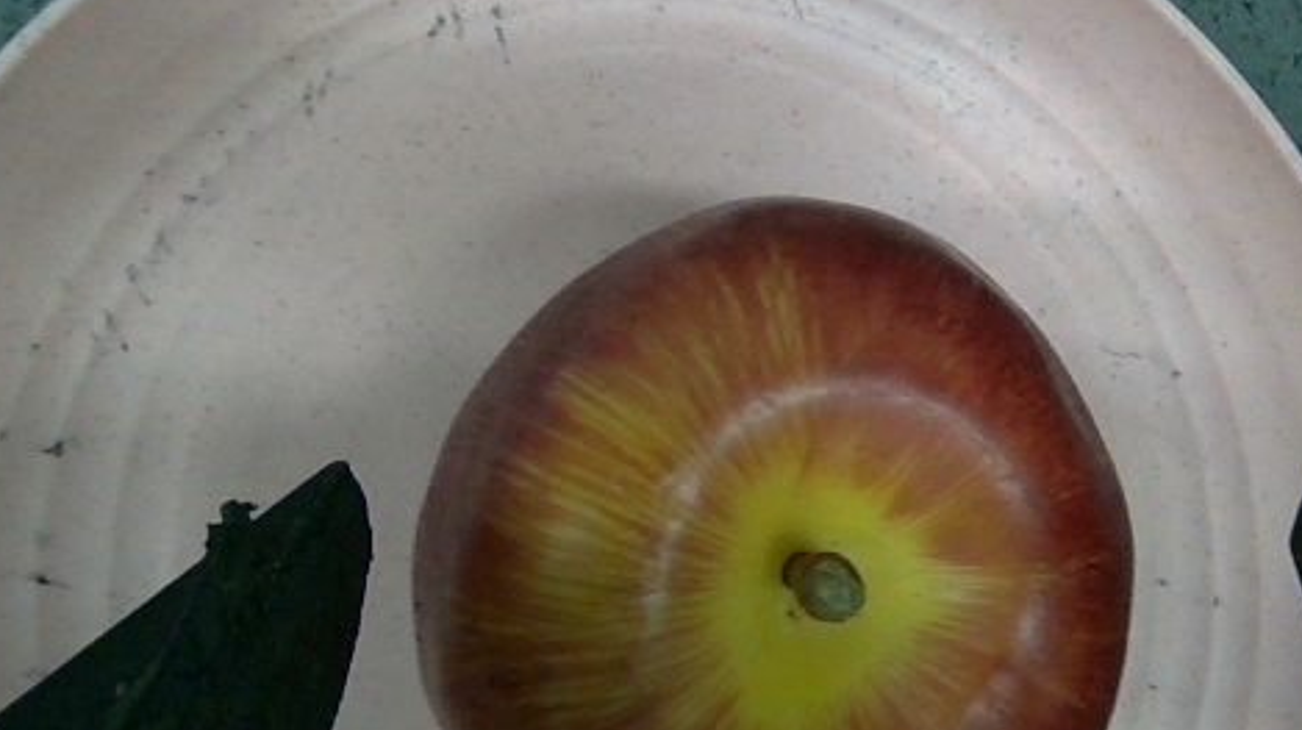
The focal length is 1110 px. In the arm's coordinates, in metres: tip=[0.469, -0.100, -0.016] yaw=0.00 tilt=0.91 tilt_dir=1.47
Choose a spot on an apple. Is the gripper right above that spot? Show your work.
Apple: at (775, 717)
Where the gripper would land: (826, 503)
Gap right in the image ≈ -0.004 m
Gap up in the image ≈ -0.018 m
Image right, in the arm's axes = (cos(yaw), sin(yaw)) = (cos(0.00), sin(0.00)) = (1.000, 0.000)
Image up, in the arm's axes = (-sin(yaw), cos(yaw)) = (0.000, 1.000)
Move = gap right · image right + gap up · image up = -0.004 · (1.000, 0.000) + (-0.018) · (0.000, 1.000) = (-0.004, -0.018) m
New position = tip + move = (0.469, -0.100) + (-0.004, -0.018) = (0.465, -0.118) m
Length of the move = √((-0.004)² + (-0.018)²) = 0.018 m
Lined up (within 0.02 m)? 0.018 < 0.02, so yes
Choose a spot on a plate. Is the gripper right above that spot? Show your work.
Plate: at (662, 34)
Where the gripper would land: (826, 503)
Gap right in the image ≈ -0.013 m
Gap up in the image ≈ 0.086 m
Image right, in the arm's axes = (cos(yaw), sin(yaw)) = (cos(0.00), sin(0.00)) = (1.000, 0.000)
Image up, in the arm's axes = (-sin(yaw), cos(yaw)) = (0.000, 1.000)
Move = gap right · image right + gap up · image up = -0.013 · (1.000, 0.000) + 0.086 · (0.000, 1.000) = (-0.013, 0.086) m
New position = tip + move = (0.469, -0.100) + (-0.013, 0.086) = (0.456, -0.014) m
Length of the move = √((-0.013)² + 0.086²) = 0.087 m
Lined up (within 0.02 m)? 0.087 ≥ 0.02, so no
